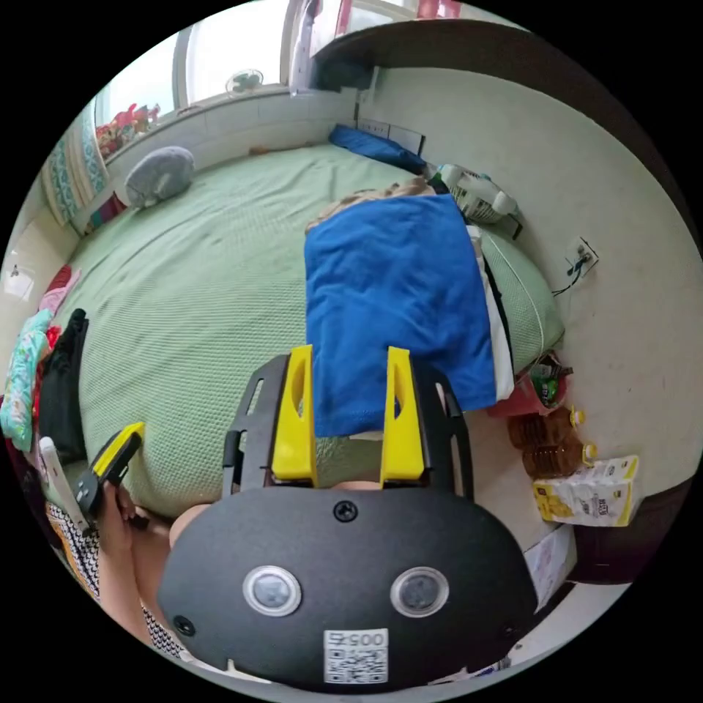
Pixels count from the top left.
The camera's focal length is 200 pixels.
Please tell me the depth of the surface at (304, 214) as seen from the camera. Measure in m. Roughly 0.43m from the viewpoint.
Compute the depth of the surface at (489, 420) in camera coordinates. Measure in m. 0.80m or so.
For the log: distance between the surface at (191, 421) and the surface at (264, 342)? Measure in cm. ~16cm
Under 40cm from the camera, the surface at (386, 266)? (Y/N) Y.
